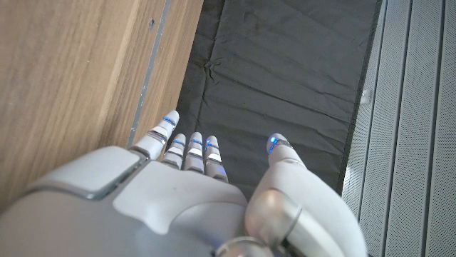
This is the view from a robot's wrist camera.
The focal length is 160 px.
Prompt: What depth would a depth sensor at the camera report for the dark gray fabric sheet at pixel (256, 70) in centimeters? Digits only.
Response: 69.9

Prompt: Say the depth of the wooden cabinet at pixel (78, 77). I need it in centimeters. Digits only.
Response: 13.1

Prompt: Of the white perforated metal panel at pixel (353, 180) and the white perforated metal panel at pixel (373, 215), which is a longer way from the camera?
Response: white perforated metal panel at pixel (353, 180)

